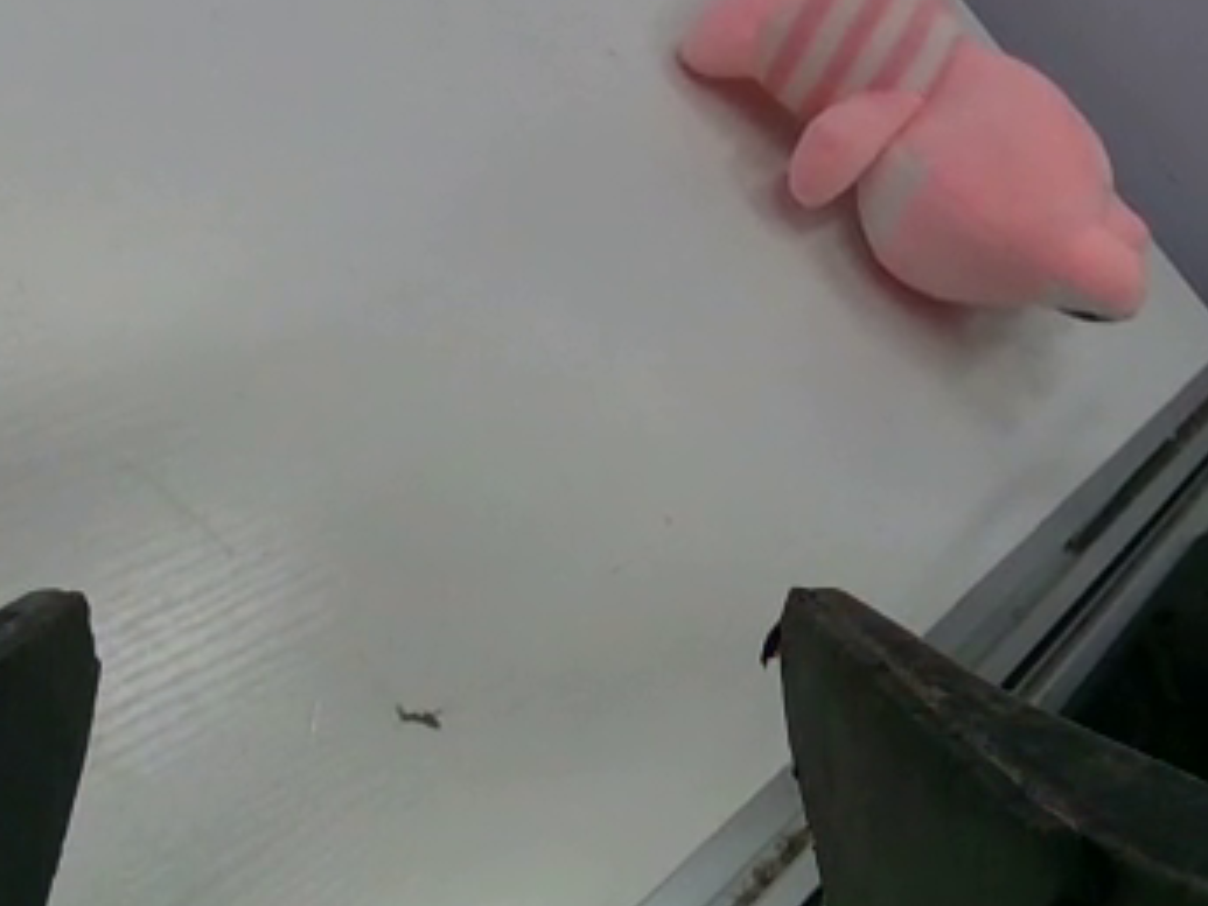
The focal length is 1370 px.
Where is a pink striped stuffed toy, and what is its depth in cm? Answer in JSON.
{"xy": [975, 169], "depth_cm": 49.1}
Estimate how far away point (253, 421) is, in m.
0.358
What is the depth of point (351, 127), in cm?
42.9
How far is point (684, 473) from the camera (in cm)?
43.1
